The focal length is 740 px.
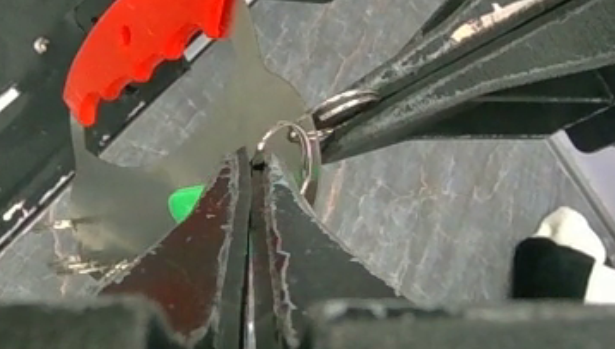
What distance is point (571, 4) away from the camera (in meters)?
0.162

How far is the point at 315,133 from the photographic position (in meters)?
0.177

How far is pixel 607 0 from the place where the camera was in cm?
15.8

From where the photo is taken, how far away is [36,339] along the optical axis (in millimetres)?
33

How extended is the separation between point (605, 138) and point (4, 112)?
0.348 metres

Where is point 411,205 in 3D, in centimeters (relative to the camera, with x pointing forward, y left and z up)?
(64.7, -8.7, -2.4)

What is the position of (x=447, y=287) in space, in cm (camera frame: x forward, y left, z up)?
(66.3, -11.8, -9.5)

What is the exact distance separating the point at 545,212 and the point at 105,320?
0.771 m

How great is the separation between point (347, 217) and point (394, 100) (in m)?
0.430

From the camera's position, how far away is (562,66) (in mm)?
164

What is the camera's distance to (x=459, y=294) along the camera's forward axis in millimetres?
671

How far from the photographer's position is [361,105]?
6.95 inches

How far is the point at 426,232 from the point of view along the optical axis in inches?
25.79

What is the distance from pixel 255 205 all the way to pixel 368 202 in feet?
1.655

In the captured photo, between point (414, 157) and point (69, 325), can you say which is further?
point (414, 157)

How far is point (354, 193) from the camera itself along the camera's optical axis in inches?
24.01

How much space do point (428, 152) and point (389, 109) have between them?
50.3 centimetres

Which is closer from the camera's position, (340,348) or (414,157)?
(340,348)

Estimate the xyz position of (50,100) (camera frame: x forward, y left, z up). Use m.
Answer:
(0.454, 0.161, 0.046)

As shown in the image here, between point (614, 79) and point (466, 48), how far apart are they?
0.049 meters
